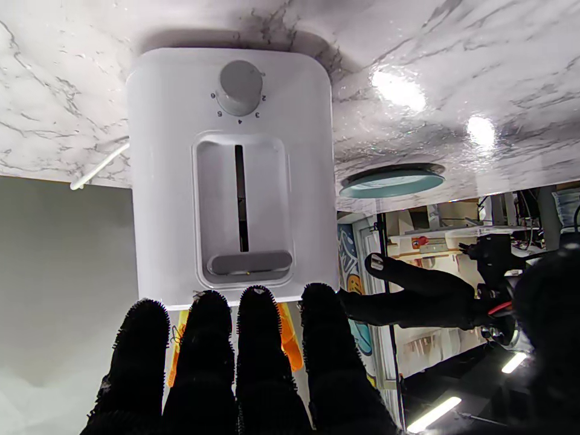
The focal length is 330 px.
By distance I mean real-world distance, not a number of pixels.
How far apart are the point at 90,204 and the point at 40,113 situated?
0.505 metres

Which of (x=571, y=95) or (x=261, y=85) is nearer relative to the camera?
(x=261, y=85)

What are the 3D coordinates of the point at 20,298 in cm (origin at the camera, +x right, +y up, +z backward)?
(-50.1, -15.1, -57.3)

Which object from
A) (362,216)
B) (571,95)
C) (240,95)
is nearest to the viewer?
(240,95)

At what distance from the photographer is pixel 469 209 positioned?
2729mm

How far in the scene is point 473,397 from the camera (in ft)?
15.882

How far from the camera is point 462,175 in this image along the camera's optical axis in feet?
2.177

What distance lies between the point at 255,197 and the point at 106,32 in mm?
136

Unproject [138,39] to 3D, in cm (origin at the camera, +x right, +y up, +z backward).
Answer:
(-9.6, 11.3, -20.2)

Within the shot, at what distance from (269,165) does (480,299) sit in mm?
285

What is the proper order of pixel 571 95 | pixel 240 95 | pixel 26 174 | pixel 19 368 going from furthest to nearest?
pixel 19 368 > pixel 26 174 > pixel 571 95 > pixel 240 95

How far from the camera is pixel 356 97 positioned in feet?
1.015

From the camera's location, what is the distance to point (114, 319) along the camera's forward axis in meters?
0.657

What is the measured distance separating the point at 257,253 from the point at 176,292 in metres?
0.050

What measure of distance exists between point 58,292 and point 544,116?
0.819 m

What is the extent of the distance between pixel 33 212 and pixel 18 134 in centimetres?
42.8

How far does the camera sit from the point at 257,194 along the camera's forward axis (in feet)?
0.636

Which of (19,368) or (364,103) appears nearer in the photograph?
(364,103)

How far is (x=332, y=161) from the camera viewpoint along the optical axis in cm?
22.0

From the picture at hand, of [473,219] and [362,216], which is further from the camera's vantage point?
[473,219]

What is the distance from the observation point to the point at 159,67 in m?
0.190

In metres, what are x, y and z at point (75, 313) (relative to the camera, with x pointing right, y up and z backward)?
(-0.424, -0.191, -0.618)

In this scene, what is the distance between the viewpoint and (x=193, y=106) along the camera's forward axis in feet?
0.619
